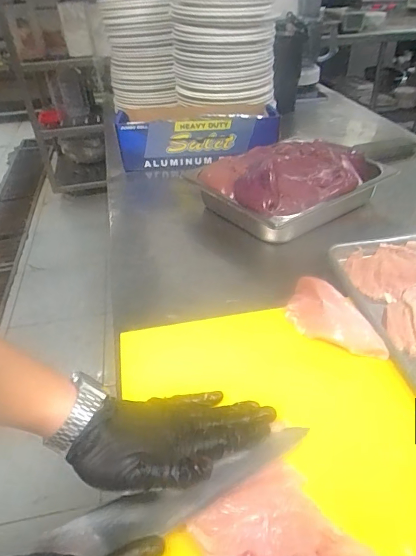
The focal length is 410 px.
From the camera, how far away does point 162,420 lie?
1.223ft

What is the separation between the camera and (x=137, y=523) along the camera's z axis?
325mm

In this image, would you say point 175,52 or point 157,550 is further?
point 175,52

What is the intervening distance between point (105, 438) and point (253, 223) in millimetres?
445

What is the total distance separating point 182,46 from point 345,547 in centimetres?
108.4

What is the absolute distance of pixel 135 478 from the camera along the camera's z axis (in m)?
0.31

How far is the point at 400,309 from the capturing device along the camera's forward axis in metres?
0.55

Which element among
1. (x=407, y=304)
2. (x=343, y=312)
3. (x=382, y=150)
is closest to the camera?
(x=343, y=312)

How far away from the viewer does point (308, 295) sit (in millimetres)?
527

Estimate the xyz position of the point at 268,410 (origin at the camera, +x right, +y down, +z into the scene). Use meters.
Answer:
(0.058, 0.127, 0.396)

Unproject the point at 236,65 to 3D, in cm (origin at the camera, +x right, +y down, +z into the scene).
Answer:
(7.1, -53.0, 102.8)

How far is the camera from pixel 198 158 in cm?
96.0

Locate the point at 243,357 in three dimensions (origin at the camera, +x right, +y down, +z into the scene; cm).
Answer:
(4.5, 10.1, 52.1)

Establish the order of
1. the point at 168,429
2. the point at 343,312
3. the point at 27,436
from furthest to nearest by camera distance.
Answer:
the point at 27,436 → the point at 343,312 → the point at 168,429

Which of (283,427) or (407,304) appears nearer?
(283,427)

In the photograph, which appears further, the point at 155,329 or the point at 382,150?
the point at 382,150

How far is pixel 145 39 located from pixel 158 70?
8.3 cm

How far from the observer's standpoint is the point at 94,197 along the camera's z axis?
102.64 inches

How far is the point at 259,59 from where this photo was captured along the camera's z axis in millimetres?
1046

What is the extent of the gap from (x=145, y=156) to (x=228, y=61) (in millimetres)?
329

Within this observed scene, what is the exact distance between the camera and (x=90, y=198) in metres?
2.62

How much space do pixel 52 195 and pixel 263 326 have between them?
7.976ft

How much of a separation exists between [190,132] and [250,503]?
783 millimetres
